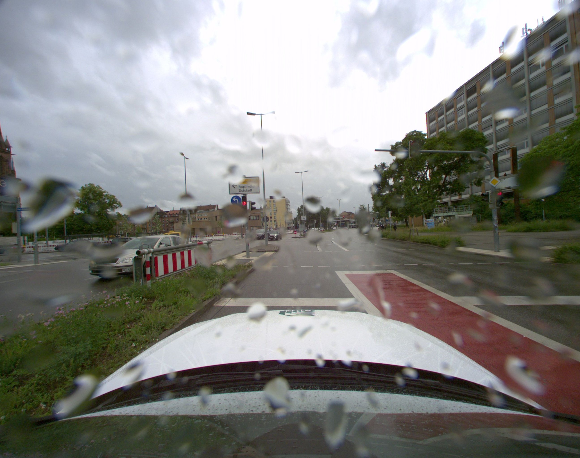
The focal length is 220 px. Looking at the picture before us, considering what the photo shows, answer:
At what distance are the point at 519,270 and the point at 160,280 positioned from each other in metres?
10.7

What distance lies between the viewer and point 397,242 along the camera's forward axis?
20.1 metres

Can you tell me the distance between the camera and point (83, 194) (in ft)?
241

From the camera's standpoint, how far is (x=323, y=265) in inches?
354

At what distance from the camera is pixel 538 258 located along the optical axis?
8.93 metres

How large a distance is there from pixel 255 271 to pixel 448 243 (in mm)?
13513

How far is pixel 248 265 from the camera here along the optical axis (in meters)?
8.76

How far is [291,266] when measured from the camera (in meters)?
9.13

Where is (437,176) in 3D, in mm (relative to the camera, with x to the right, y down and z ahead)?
(25679, -9019, 38896)

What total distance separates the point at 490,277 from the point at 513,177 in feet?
110

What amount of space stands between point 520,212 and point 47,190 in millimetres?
115667

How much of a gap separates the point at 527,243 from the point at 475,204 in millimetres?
30893

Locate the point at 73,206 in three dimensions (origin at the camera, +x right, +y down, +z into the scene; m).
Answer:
(-72.54, -6.96, 71.24)

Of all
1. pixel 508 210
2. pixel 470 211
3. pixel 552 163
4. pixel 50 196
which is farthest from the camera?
pixel 50 196

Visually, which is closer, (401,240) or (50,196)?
(401,240)

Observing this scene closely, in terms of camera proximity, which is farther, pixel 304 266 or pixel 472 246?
pixel 472 246

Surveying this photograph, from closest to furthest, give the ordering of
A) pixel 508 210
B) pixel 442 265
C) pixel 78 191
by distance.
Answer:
pixel 442 265
pixel 508 210
pixel 78 191

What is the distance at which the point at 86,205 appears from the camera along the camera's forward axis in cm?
7307

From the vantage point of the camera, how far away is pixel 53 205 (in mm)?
68593

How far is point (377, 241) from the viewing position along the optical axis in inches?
891

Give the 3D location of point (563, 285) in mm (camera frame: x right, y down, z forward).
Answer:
(6337, 1348, 5114)

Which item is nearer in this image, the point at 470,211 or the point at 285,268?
the point at 285,268

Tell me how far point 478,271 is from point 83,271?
15.1 metres
